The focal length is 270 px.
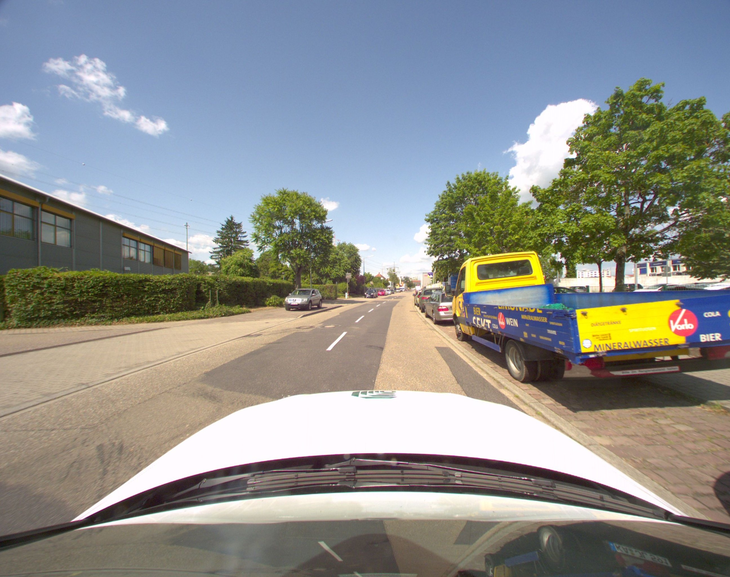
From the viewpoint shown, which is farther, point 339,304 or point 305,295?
point 339,304

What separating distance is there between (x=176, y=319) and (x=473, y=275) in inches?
550

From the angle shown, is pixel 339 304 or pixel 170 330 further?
pixel 339 304

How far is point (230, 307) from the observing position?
58.9 ft

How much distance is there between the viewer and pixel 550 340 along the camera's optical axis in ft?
10.7

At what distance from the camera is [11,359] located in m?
6.44

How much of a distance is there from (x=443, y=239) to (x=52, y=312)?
2641 cm

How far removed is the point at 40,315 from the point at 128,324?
10.5ft

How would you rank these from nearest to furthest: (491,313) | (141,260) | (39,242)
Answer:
(491,313), (39,242), (141,260)

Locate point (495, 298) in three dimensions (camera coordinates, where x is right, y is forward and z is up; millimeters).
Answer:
(3091, 6751, -285)

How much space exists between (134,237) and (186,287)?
17.6 meters

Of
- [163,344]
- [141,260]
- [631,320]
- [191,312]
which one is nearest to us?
[631,320]

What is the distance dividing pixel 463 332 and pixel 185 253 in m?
43.2

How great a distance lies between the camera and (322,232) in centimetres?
3094

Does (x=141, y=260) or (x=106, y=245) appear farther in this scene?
(x=141, y=260)

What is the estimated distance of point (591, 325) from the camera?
9.61ft

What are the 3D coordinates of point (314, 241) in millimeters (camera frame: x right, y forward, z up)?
(-5630, 27541, 4472)

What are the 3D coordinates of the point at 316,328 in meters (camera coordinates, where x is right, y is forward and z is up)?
(-2.17, 11.16, -1.67)

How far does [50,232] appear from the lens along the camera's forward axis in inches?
680

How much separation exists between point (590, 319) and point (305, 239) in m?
27.6

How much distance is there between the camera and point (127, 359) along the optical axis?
6529 millimetres

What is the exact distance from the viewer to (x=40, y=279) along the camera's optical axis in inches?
456

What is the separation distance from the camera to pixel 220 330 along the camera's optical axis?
1120 centimetres
